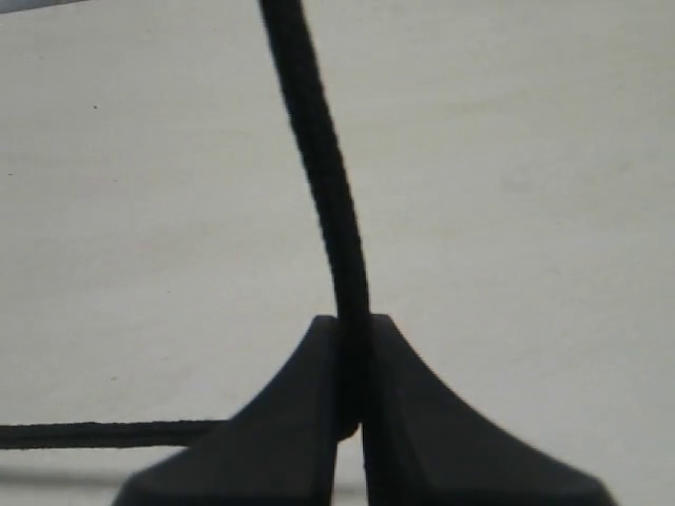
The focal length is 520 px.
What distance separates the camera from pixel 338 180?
3.57 inches

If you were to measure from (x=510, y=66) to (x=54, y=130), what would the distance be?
30.5 cm

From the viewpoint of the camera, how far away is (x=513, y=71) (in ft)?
1.113

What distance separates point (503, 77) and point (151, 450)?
0.957 feet

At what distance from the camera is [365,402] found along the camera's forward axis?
0.106 metres

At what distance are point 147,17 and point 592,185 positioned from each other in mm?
347

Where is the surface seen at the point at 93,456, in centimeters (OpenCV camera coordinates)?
(-10.6, 9.9, 22.9)

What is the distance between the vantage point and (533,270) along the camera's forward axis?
0.846ft

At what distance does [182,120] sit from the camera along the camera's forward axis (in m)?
0.344

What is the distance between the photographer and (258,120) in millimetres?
337

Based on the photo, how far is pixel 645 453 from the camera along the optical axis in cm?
20.7

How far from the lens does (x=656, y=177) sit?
0.282 meters

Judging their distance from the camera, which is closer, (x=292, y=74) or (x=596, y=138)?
(x=292, y=74)

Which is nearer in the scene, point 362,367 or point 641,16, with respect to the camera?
point 362,367

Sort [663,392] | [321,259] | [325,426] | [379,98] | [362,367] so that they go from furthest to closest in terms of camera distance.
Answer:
[379,98]
[321,259]
[663,392]
[362,367]
[325,426]

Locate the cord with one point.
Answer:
(315, 158)

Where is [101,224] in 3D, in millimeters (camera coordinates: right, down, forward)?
(-135, -4, 301)

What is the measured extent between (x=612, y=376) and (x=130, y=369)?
0.218 meters
